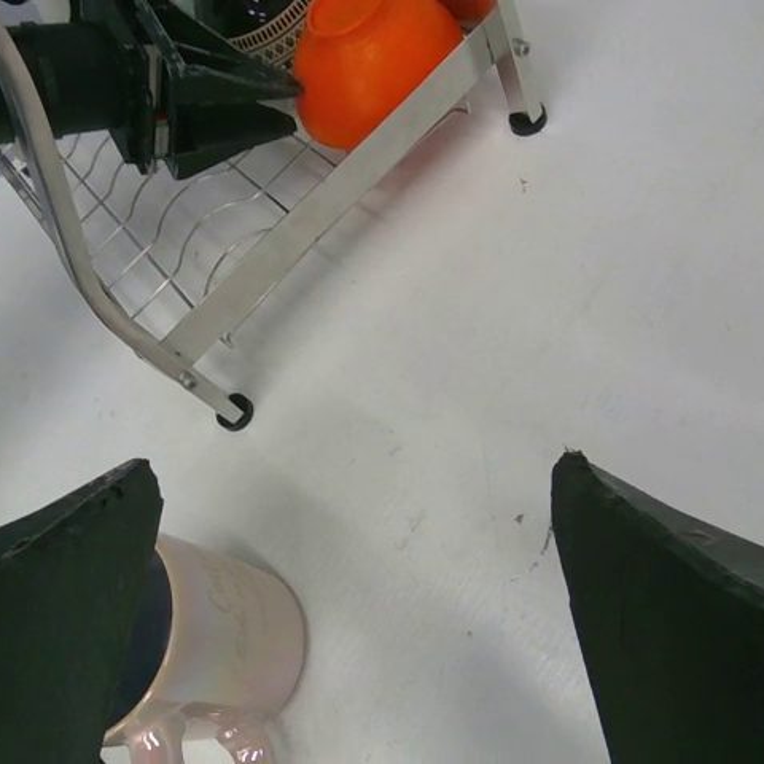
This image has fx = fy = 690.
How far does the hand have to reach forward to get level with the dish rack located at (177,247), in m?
0.272 m

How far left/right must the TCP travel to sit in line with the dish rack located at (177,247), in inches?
left by 4.6 in

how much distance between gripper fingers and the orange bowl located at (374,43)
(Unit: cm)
29.7 cm

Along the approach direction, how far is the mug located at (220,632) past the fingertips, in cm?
1.8 cm

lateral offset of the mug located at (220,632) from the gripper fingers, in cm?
left by 5.4 cm

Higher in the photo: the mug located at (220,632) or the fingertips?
the fingertips

